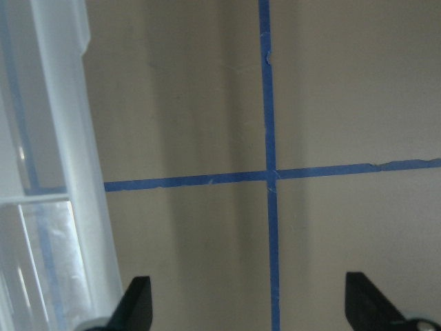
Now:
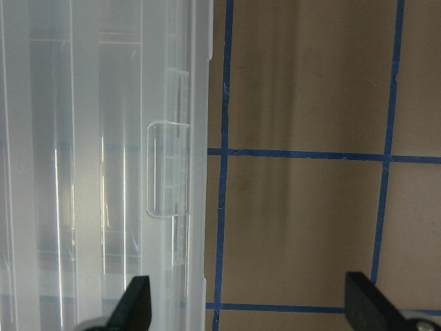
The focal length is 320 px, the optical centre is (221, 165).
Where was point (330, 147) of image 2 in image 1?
[188, 169]
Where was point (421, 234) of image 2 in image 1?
[332, 269]
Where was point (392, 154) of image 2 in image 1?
[278, 168]
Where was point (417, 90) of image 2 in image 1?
[303, 73]
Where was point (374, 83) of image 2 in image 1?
[237, 69]
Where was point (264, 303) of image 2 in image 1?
out of view
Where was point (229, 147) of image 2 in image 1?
[41, 185]
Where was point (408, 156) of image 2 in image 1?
[301, 169]
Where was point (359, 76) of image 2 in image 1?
[213, 60]
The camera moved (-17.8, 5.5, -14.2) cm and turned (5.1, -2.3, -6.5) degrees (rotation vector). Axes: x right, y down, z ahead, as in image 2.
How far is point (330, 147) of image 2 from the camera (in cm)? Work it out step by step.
Match in image 1: (188, 169)
Lens distortion: small
Corrected for the turn = (188, 169) rotated by (-5.1, 2.3, 6.5) degrees = (199, 194)
Disparity in x = 199 - 330 = -131 px
Pixels from centre = 199 - 221 = -22 px
Depth = (focal length · move right - pixels from centre · move ahead) / disparity = (320 · (-17.8) - (-22) · (-14.2)) / (-131) = (-5696 - 312.4) / (-131) = -6008.4 / (-131) = 45.9 cm
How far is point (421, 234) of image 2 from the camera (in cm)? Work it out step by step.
Match in image 1: (332, 269)
Lens distortion: small
Corrected for the turn = (332, 269) rotated by (-5.1, 2.3, 6.5) degrees = (336, 317)
Disparity in x = 336 - 421 = -85 px
Pixels from centre = 336 - 221 = 115 px
Depth = (focal length · move right - pixels from centre · move ahead) / disparity = (320 · (-17.8) - 115 · (-14.2)) / (-85) = (-5696 - (-1633)) / (-85) = -4063 / (-85) = 47.8 cm
